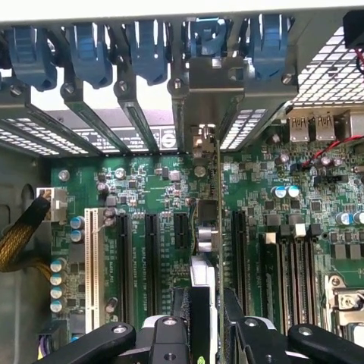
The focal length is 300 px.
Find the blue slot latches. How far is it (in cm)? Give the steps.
Position in the image: (147, 45)
Edges: (131, 54), (163, 51)
Size in the image = sqrt((163 - 131)^2 + (54 - 51)^2) = 32 px
Actual size ≈ 1.1 cm
Depth = focal length * actual size / size in the image = 300 * 1.1 / 32 = 10.3 cm
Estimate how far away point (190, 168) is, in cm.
22.0
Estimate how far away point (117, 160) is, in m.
0.222
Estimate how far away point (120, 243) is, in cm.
21.4
